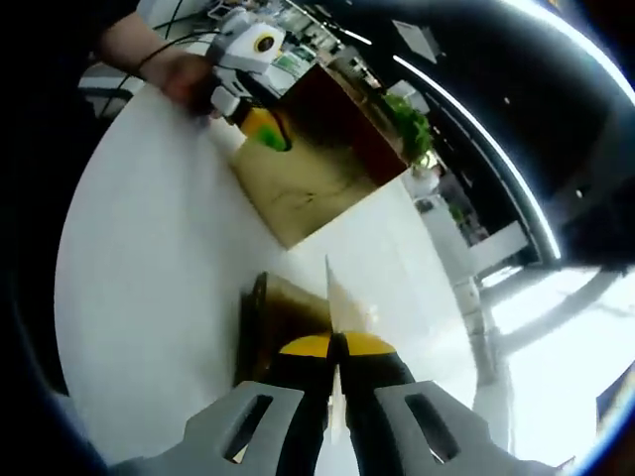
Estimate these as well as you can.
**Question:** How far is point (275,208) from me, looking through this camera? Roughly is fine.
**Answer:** Roughly 21 centimetres from the viewpoint.

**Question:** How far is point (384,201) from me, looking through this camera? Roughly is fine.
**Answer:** Roughly 64 centimetres from the viewpoint.

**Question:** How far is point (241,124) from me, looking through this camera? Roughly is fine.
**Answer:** Roughly 16 centimetres from the viewpoint.

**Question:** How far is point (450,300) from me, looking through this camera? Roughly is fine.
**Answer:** Roughly 81 centimetres from the viewpoint.

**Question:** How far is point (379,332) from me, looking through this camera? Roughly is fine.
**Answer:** Roughly 29 centimetres from the viewpoint.

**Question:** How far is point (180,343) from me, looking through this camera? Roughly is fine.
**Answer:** Roughly 10 centimetres from the viewpoint.

